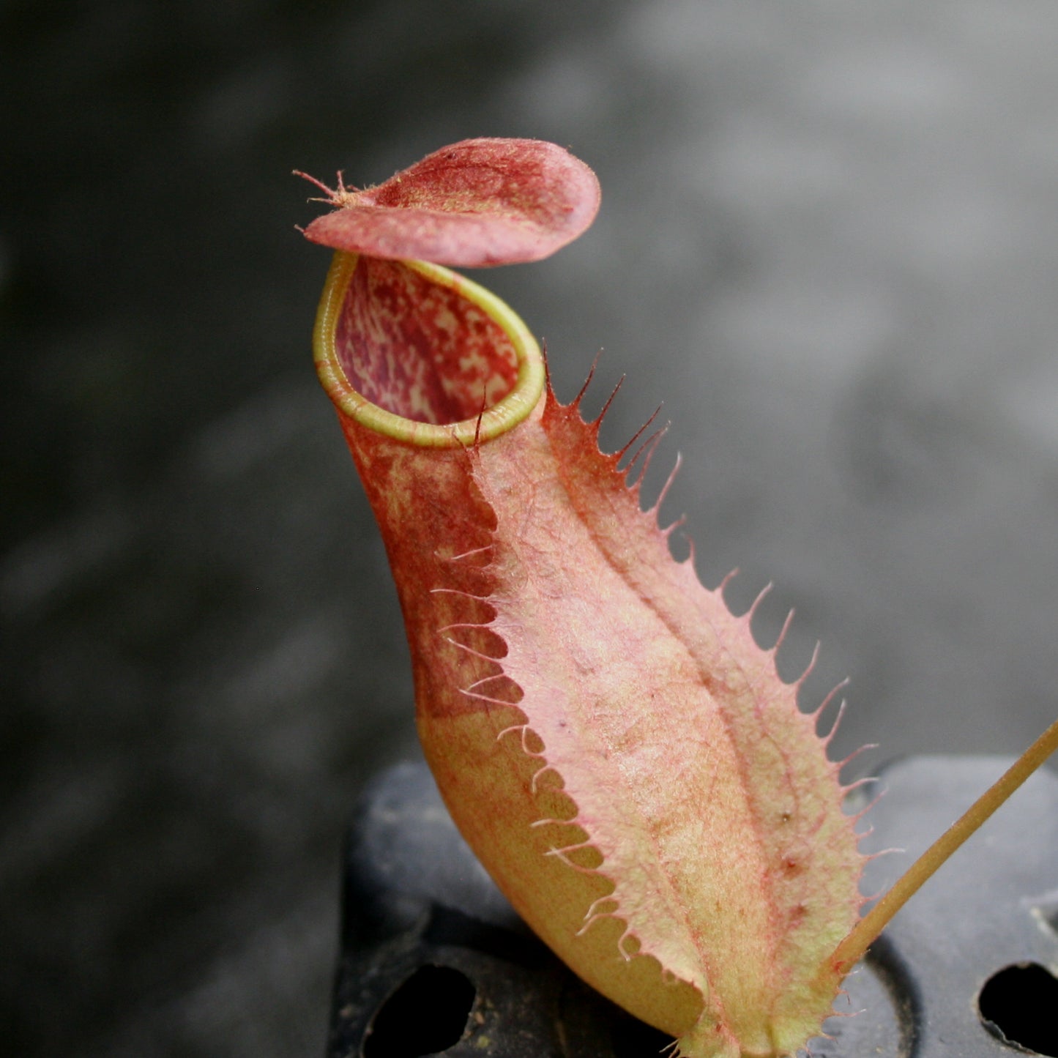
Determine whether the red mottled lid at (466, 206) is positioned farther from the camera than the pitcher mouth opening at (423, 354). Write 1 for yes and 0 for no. 0
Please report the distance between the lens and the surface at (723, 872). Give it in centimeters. 15.8 centimeters
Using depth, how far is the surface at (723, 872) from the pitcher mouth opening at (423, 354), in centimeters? 5.7 centimeters
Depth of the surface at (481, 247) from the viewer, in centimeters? 14.4 centimeters
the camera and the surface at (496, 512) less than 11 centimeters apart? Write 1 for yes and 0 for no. 0
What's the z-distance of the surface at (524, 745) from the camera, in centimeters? 15.8 centimeters
